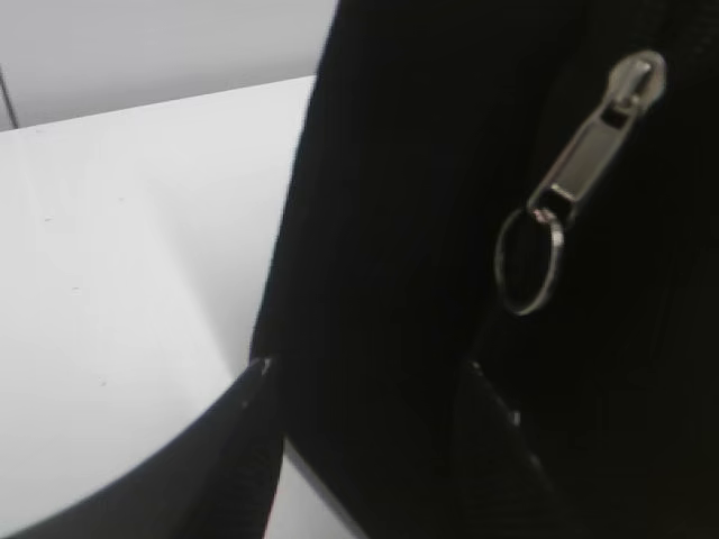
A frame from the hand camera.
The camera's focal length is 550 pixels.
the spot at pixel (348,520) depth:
0.161 m
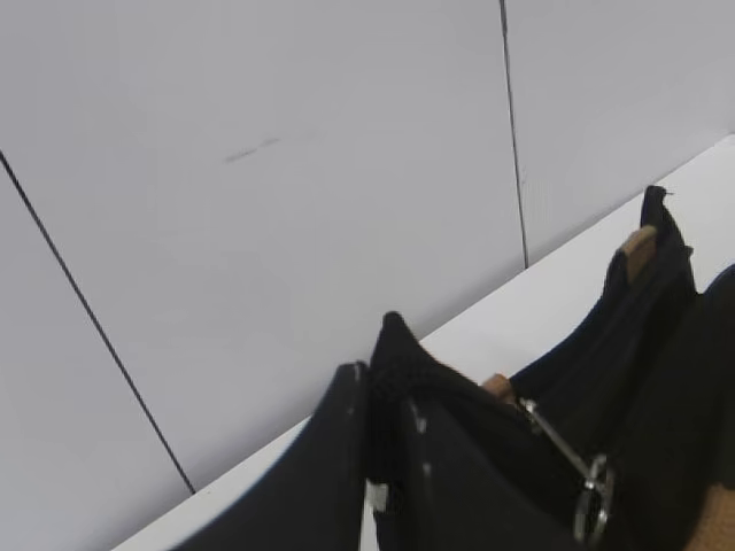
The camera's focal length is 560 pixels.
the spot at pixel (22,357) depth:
0.381 m
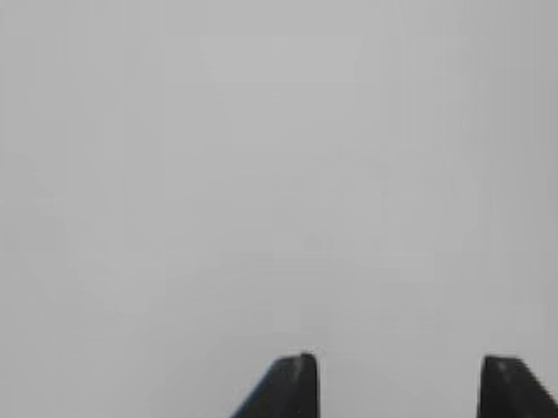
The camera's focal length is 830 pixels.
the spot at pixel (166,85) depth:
0.525 m
